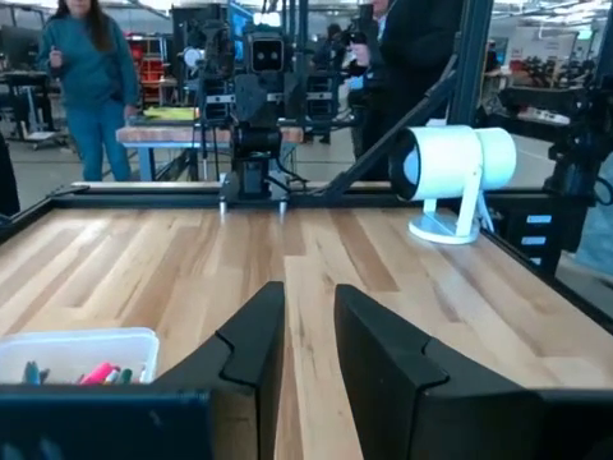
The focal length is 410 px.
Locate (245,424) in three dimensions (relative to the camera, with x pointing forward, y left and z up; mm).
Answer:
(53, 8, -25)

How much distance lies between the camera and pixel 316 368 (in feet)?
1.162

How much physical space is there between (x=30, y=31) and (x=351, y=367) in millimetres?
5112

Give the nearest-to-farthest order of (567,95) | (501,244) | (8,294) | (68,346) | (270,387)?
(270,387) → (68,346) → (8,294) → (501,244) → (567,95)

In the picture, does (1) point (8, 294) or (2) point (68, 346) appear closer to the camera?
(2) point (68, 346)

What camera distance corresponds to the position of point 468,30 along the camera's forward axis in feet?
2.131

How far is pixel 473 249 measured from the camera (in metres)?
0.600

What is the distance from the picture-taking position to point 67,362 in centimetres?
34.2

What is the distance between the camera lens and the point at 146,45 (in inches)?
143.74

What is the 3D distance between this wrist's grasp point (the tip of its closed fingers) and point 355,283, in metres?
0.394

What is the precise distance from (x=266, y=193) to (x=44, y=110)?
4.401 m

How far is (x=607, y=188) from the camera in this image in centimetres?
83.7

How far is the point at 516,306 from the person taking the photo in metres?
0.459

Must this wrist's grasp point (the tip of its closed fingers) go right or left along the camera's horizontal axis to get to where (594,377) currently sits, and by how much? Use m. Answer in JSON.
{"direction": "right", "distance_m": 0.235}

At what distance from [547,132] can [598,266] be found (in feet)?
5.646

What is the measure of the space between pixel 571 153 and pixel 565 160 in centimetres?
1.9

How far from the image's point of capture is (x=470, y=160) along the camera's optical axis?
1.949 ft

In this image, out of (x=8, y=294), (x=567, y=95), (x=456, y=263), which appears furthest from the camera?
(x=567, y=95)

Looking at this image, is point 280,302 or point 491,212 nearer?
point 280,302

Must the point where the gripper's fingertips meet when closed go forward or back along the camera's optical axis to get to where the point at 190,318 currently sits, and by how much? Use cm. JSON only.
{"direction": "forward", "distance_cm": 31.0}

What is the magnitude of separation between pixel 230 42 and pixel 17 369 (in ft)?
1.499

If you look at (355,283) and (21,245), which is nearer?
(355,283)

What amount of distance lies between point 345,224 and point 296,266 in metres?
0.170

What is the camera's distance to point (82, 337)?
1.159 ft

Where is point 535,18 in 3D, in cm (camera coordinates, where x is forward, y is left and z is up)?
(355.5, -189.7, 175.5)

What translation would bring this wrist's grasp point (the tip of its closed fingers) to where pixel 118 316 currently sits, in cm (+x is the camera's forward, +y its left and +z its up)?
(31.0, 20.0, -7.0)

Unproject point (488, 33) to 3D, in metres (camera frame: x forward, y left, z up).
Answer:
(0.660, -0.281, 0.304)
